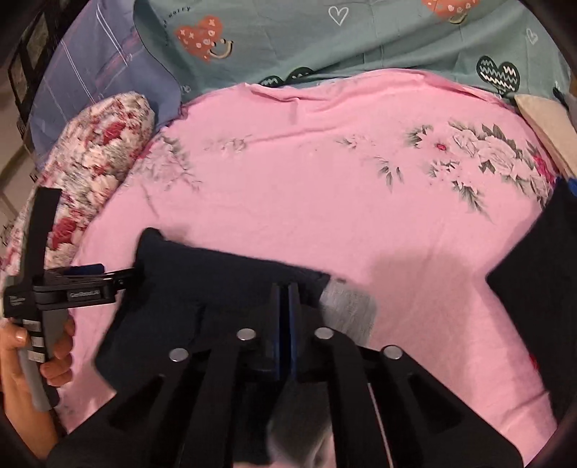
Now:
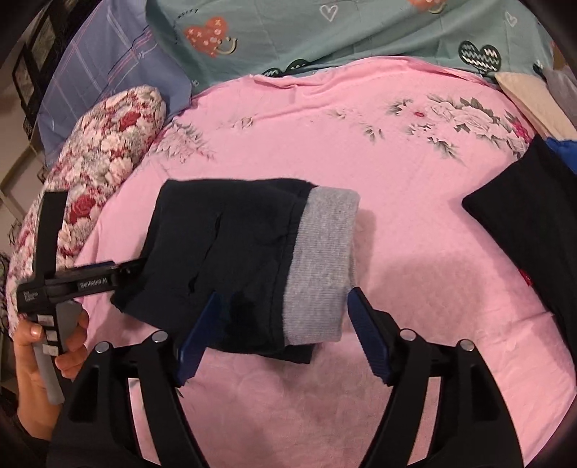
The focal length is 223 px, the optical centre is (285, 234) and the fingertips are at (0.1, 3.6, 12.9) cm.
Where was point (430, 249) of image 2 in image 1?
[447, 342]
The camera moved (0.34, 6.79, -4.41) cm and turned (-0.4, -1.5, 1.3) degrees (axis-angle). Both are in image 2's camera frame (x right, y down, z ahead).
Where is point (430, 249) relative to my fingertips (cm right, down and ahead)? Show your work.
Same point in image 1: (447, 342)
Lens distortion: too large to triangulate
Depth by eye ≈ 16.6 cm
Right of the camera ≈ 12.8 cm
Down from the camera ≈ 1.3 cm
Offset = (right, down, depth) − fingertips = (12.8, 1.3, 16.6) − (0.1, 3.6, 12.9) = (12.7, -2.3, 3.7) cm
Is that point where the fingertips would close? no
